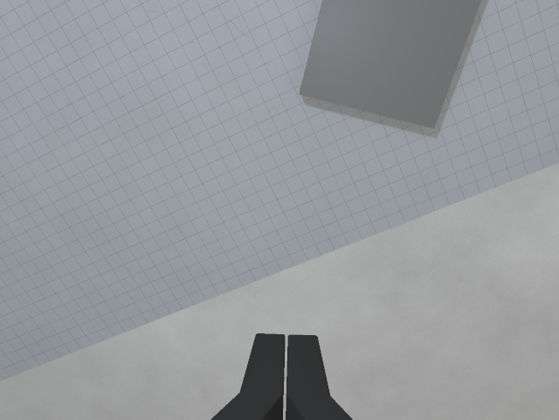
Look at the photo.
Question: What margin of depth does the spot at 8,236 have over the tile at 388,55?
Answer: About 56 millimeters

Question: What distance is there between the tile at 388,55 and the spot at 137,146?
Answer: About 136 millimeters

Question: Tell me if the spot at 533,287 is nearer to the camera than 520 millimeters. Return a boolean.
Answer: True

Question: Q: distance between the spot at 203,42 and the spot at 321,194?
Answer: About 99 millimeters

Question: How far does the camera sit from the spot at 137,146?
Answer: About 259 millimeters

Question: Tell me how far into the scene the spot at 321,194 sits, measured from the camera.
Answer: About 263 millimeters

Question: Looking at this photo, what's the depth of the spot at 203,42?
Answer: About 237 millimeters

